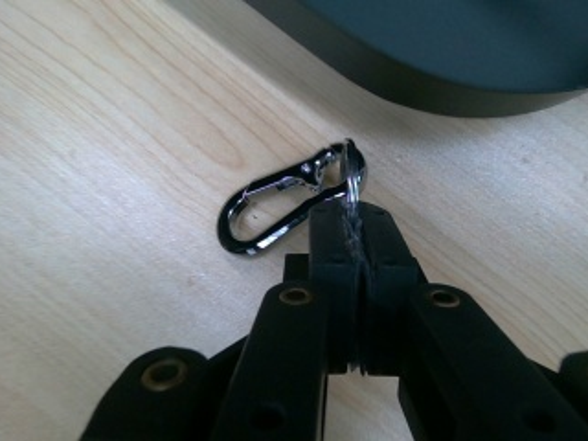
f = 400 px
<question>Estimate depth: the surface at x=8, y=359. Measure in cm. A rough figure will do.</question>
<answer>13cm</answer>
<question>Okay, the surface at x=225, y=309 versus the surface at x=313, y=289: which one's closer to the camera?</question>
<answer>the surface at x=313, y=289</answer>
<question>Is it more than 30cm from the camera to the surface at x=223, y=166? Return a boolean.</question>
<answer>false</answer>
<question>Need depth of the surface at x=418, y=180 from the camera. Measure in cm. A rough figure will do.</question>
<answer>12cm</answer>
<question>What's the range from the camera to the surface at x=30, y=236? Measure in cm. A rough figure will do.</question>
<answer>13cm</answer>
